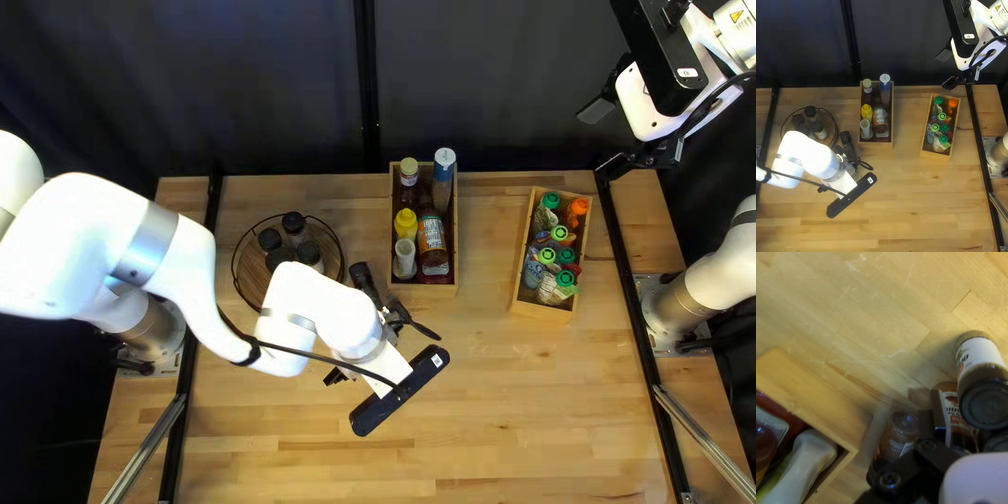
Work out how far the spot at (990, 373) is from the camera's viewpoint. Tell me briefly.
The spot at (990, 373) is at a depth of 163 mm.
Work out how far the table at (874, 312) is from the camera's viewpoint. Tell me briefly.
The table at (874, 312) is at a depth of 263 mm.
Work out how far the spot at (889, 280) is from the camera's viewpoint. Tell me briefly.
The spot at (889, 280) is at a depth of 245 mm.
